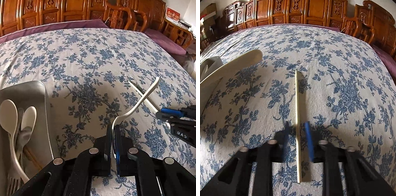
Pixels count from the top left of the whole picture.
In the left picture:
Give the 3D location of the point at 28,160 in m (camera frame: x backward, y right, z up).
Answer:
(-0.152, -0.126, -0.106)

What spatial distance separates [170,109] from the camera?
0.217 meters

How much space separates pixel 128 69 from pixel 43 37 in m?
0.401

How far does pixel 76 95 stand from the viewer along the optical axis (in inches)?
9.90

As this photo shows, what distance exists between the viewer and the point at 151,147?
7.55 inches

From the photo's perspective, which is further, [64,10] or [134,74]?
[64,10]

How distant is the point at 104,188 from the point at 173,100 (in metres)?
0.284

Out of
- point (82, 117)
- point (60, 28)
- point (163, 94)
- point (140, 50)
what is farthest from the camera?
point (60, 28)

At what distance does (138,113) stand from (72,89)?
0.523 ft

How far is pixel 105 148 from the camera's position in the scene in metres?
0.083

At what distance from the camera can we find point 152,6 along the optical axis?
99.1cm

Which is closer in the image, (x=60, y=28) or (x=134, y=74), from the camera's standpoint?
(x=134, y=74)

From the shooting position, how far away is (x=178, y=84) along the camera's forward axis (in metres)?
0.331

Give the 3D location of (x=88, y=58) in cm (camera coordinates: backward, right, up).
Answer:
(-34.7, -3.3, 12.4)

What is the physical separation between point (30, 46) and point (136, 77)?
0.426 m

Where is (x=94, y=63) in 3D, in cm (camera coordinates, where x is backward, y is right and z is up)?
(-33.1, -1.0, 10.1)

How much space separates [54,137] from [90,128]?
0.067 meters

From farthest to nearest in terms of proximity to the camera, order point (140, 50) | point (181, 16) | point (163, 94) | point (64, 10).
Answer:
point (181, 16), point (64, 10), point (140, 50), point (163, 94)

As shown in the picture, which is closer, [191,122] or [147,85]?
[191,122]

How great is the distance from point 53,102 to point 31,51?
0.270 metres

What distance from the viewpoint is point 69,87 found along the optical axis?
10.41 inches

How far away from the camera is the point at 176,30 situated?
953 mm

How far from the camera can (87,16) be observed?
97.8 cm
